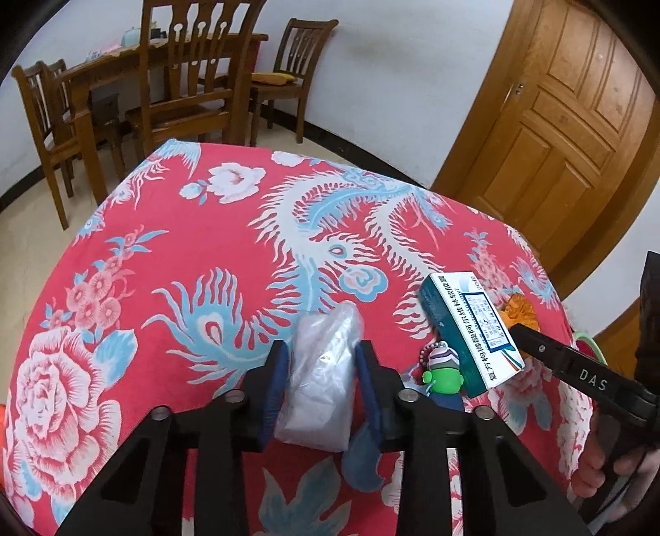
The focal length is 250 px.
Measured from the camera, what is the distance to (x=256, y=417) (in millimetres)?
70

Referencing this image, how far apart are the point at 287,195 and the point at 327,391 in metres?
0.18

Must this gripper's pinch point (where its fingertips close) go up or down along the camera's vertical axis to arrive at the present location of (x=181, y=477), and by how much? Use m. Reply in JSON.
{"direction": "down", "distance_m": 0.023}

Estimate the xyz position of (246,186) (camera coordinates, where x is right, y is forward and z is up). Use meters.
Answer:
(-0.073, 0.220, 0.091)

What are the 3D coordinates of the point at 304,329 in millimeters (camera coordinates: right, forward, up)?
(-10, 127, -24)

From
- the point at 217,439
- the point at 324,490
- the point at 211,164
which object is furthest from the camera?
the point at 211,164

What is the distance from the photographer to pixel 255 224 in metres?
0.19

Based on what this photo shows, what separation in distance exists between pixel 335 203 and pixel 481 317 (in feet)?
0.53

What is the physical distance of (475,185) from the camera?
4.113 feet

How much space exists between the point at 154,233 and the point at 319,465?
0.629 ft

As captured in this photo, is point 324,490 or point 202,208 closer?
point 324,490

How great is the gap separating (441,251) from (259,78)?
5.019ft

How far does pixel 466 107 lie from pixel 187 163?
1.26 meters

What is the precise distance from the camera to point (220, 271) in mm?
158

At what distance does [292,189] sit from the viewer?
231 mm

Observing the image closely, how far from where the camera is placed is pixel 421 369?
14.8 cm

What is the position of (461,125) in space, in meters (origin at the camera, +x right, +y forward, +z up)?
(0.670, 0.940, 0.765)

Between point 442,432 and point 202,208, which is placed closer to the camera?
point 442,432

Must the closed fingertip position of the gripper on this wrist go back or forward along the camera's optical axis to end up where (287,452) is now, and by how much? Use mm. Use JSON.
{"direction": "back", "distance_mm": 27}

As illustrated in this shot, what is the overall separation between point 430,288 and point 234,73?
955 mm

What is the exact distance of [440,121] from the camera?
3.292 ft

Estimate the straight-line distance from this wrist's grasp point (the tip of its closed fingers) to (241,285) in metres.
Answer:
0.07

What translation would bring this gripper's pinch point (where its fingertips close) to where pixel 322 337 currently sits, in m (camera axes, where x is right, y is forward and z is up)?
(-0.001, -0.010, 0.008)

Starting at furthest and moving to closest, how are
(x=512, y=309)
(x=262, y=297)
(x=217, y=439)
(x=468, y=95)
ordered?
(x=468, y=95) → (x=512, y=309) → (x=262, y=297) → (x=217, y=439)

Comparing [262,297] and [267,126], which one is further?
[267,126]

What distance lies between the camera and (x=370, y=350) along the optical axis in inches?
4.40

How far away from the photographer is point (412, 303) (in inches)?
7.05
